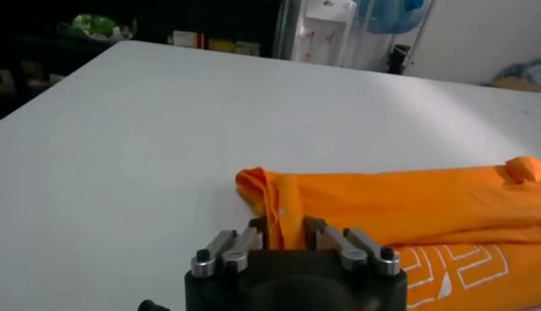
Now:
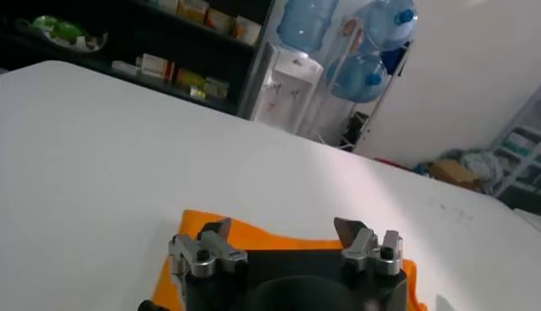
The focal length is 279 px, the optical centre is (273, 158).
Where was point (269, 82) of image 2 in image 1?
[301, 31]
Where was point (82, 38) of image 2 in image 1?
[117, 28]
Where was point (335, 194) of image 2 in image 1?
[414, 113]
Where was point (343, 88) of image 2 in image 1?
[380, 20]
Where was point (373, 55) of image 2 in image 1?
out of view
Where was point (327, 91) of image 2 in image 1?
[363, 29]
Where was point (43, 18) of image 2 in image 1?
[79, 17]
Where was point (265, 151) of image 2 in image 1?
[334, 86]
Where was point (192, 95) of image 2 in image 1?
hidden
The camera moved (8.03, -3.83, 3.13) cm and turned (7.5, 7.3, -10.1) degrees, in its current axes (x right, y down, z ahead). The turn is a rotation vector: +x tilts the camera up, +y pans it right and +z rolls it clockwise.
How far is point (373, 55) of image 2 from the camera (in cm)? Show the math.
Match in image 1: out of view, so can't triangulate
Estimated depth ~ 159.8 cm
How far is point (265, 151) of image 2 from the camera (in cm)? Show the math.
Match in image 1: (334, 86)
Lens distortion: small
With the camera's turn undone = (334, 86) rotated by (-7.5, -7.3, 10.1) degrees = (305, 133)
Parallax in x = 305 - 265 = 40 px
Pixels from centre = 305 - 273 = 32 px
Depth = (focal length * move right - pixels from centre * move ahead) / parallax = (279 * 8.03 - 32 * 3.13) / 40 = (2240.37 - 100.16) / 40 = 2140.21 / 40 = 53.5 cm
